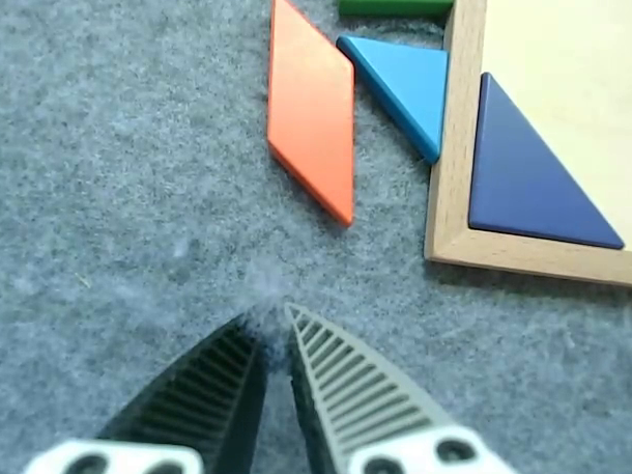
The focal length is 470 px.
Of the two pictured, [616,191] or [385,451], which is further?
[616,191]

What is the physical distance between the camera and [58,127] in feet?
0.46

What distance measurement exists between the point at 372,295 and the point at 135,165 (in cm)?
8.1

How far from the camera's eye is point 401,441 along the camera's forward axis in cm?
7.6

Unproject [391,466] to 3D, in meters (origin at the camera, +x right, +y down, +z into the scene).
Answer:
(0.012, 0.035, 0.073)

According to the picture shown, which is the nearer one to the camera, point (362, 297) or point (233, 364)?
point (233, 364)

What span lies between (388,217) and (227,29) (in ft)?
0.26

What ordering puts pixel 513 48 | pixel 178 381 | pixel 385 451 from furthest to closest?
pixel 513 48, pixel 178 381, pixel 385 451

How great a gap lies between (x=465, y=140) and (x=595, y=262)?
50 mm

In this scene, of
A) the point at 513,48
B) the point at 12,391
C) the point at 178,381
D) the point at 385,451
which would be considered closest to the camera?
the point at 385,451

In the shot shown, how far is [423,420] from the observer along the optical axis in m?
0.08

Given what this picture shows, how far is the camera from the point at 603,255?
134 mm

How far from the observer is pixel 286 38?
13.9 centimetres

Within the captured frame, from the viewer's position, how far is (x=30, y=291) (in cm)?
13.3

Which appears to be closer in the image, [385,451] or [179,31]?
[385,451]

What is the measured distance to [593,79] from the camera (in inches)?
5.90

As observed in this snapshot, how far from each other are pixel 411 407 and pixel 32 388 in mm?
106

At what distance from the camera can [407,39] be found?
15.1 centimetres

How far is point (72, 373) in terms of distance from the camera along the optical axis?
130 millimetres

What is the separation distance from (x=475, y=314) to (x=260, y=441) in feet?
0.23

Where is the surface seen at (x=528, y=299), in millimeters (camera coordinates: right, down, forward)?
(63, 19, 141)

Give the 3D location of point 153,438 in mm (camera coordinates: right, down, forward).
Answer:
(-28, 35, 81)
